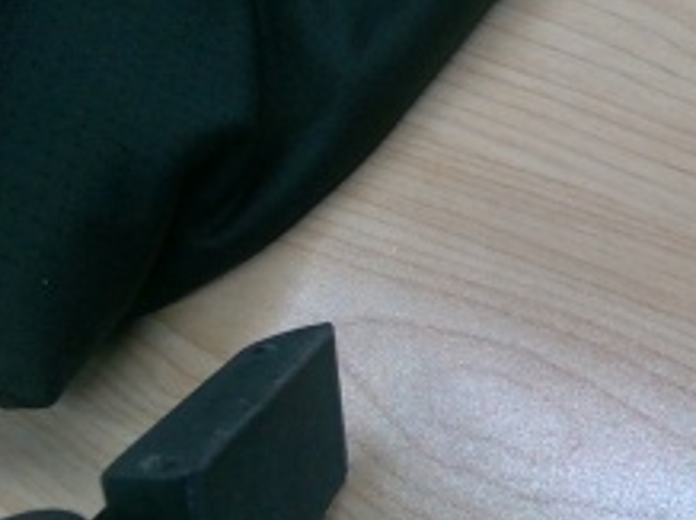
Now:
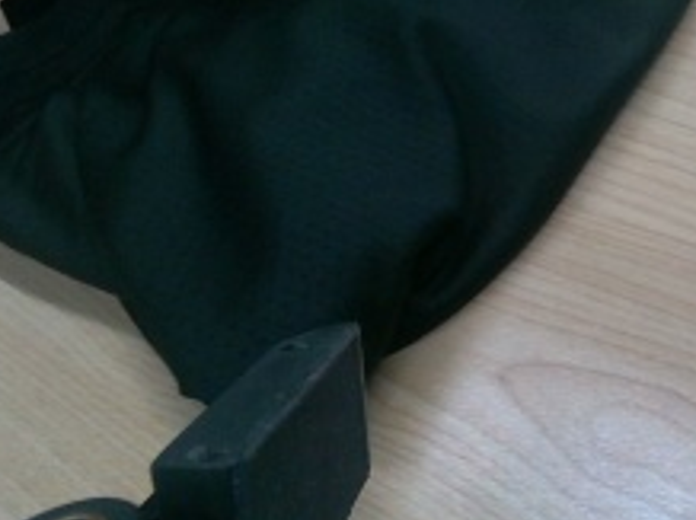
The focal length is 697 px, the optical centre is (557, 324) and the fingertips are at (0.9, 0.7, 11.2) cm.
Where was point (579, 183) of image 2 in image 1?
[426, 110]
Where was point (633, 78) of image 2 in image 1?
out of view
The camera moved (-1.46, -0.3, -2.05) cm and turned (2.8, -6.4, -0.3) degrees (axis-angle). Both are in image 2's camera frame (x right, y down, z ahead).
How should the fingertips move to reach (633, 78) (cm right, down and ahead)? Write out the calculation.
Same point in image 1: out of view, so can't triangulate
Depth ≈ 17.4 cm
Right of the camera = (x - centre x) · depth / focal length = (633 - 557) · 17.4 / 697 = 1.9 cm
Down from the camera = (y - centre y) · depth / focal length = (78 - 324) · 17.4 / 697 = -6.1 cm
From the fingertips = (right, down, depth) - fingertips = (1.9, -6.1, 17.4) - (0.9, 0.7, 11.2) = (1.0, -6.8, 6.2) cm
Between the fingers? no
